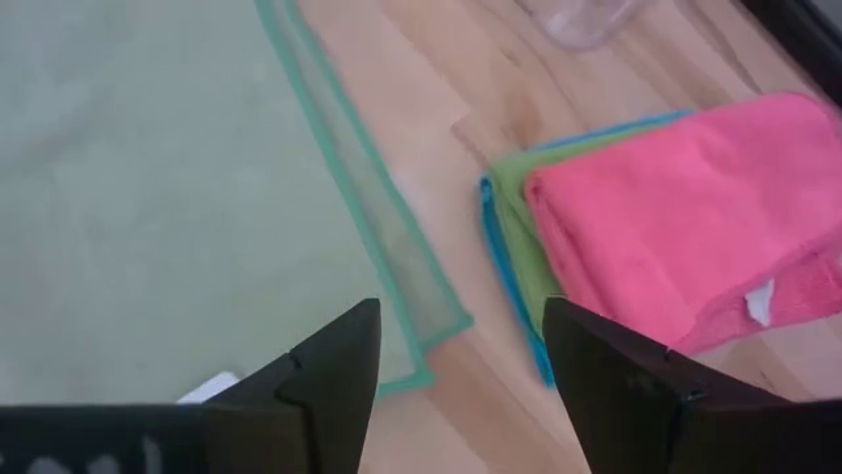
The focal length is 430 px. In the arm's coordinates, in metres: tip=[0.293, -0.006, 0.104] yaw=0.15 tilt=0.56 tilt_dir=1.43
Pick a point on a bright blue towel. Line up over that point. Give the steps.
Bright blue towel: pixel (511, 285)
Where the gripper would land: (403, 312)
Error right in the image ~ 0.059 m
Error up in the image ~ 0.014 m
Image right, in the arm's axes = (cos(yaw), sin(yaw)) = (cos(0.15), sin(0.15)) = (0.989, 0.149)
Image up, in the arm's axes = (-sin(yaw), cos(yaw)) = (-0.149, 0.989)
Move = error right * image right + error up * image up = 0.059 * (0.989, 0.149) + 0.014 * (-0.149, 0.989) = (0.056, 0.023) m
Goal = tip + move = (0.293, -0.006) + (0.056, 0.023) = (0.349, 0.017) m
Distance to move = sqrt(0.056**2 + 0.023**2) = 0.061 m
Lined up before moving (within 0.02 m)? 0.061 >= 0.02, so no
